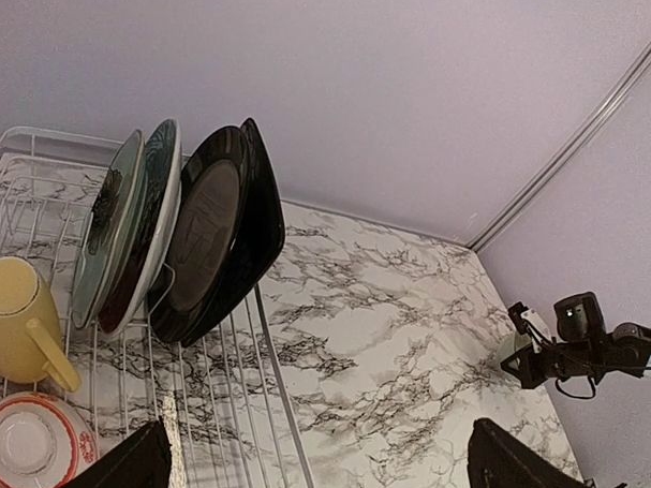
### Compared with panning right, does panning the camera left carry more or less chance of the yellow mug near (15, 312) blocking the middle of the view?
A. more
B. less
A

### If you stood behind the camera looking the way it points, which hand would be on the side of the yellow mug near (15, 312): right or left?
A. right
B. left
B

